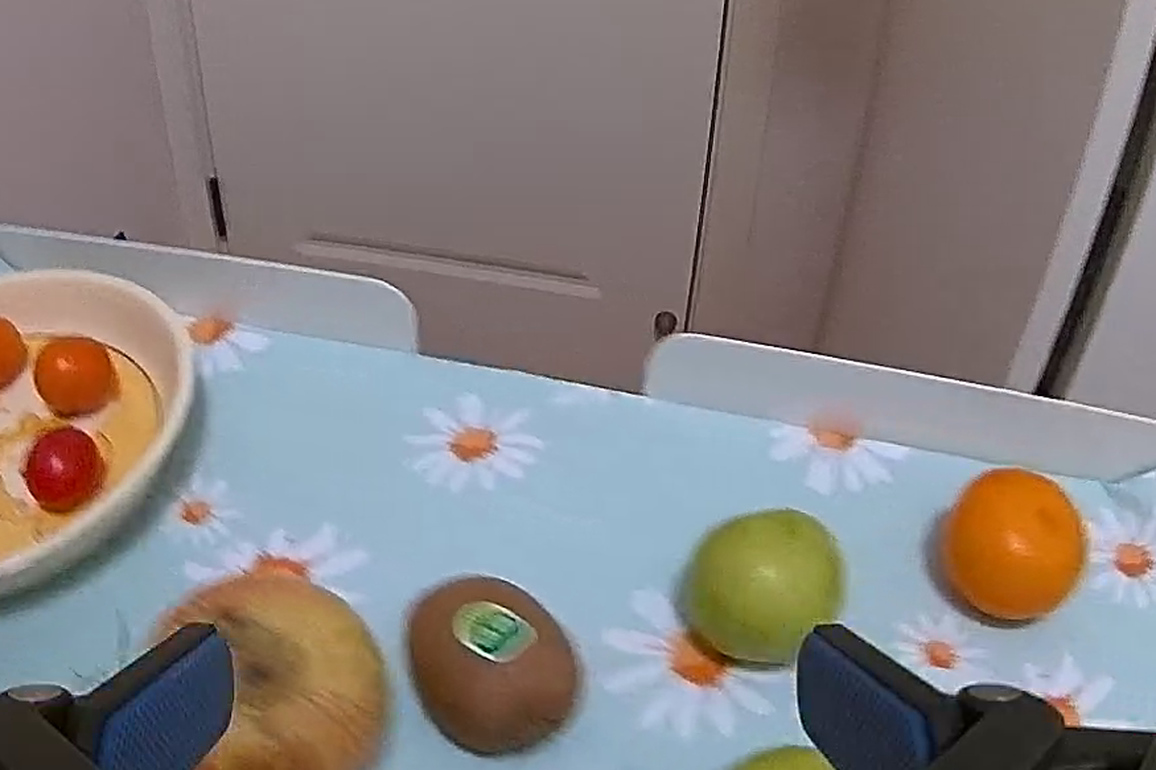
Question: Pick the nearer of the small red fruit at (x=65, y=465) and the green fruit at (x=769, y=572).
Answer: the green fruit

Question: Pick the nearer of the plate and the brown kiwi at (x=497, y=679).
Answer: the brown kiwi

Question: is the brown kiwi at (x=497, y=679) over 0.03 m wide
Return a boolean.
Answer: true

